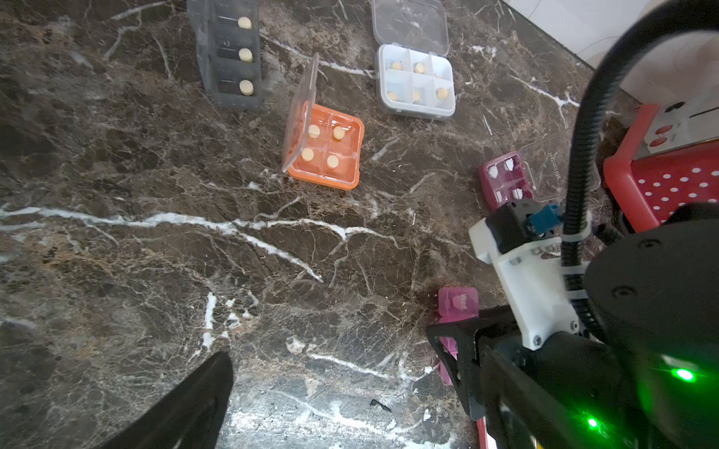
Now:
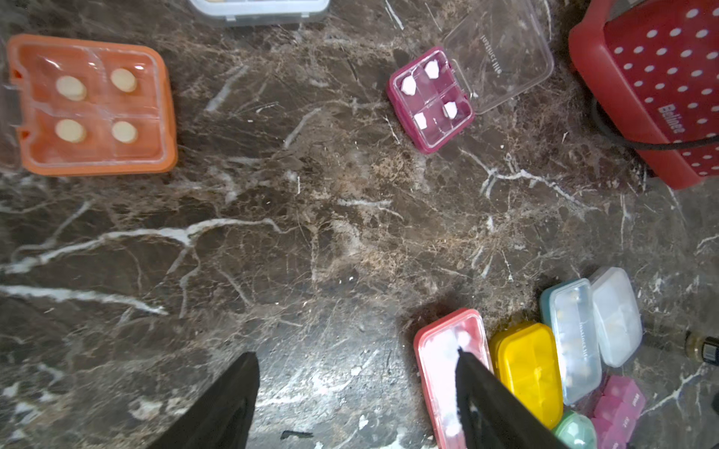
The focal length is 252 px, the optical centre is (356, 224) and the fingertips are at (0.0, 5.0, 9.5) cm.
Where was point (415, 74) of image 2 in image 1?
[498, 165]
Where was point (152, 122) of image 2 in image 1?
[348, 159]
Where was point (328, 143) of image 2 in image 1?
[436, 196]
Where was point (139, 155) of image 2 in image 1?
[336, 176]
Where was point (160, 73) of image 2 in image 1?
[361, 134]
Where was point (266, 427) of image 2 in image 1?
[362, 390]
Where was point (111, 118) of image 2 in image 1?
[328, 152]
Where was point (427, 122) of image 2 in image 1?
[502, 198]
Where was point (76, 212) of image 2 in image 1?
[292, 201]
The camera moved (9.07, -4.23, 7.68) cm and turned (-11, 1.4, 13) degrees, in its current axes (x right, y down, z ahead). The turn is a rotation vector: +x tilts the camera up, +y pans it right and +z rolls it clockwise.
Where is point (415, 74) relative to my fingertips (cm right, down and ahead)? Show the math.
Match in image 1: (498, 165)
Lens distortion: small
With the camera's turn undone = (498, 165) rotated by (11, -1.4, -13) degrees = (477, 80)
Disparity in x = 477 - 415 = 62 px
Pixels from centre = 477 - 356 = 121 px
Depth = (focal length × move right - pixels from centre × move ahead) / disparity = (252 × 9.07 - 121 × 7.68) / 62 = (2285.64 - 929.28) / 62 = 1356.36 / 62 = 21.9 cm
Right of the camera ≈ 5.2 cm
Down from the camera ≈ -12.3 cm
Offset = (right, down, depth) - fingertips = (5.2, -12.3, 21.9) - (0.0, 5.0, 9.5) = (5.2, -17.3, 12.4) cm
If I closed now, would that point be between the fingertips? no
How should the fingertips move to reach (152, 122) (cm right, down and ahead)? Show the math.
Match in image 1: (348, 159)
Lens distortion: small
With the camera's turn undone = (348, 159) rotated by (11, -1.4, -13) degrees = (320, 109)
Disparity in x = 320 - 152 = 168 px
Pixels from centre = 320 - 356 = -36 px
Depth = (focal length × move right - pixels from centre × move ahead) / disparity = (252 × 9.07 - (-36) × 7.68) / 168 = (2285.64 - (-276.48)) / 168 = 2562.12 / 168 = 15.3 cm
Right of the camera ≈ -12.4 cm
Down from the camera ≈ -5.9 cm
Offset = (right, down, depth) - fingertips = (-12.4, -5.9, 15.3) - (0.0, 5.0, 9.5) = (-12.4, -10.9, 5.8) cm
If I closed now, would that point be between the fingertips? no
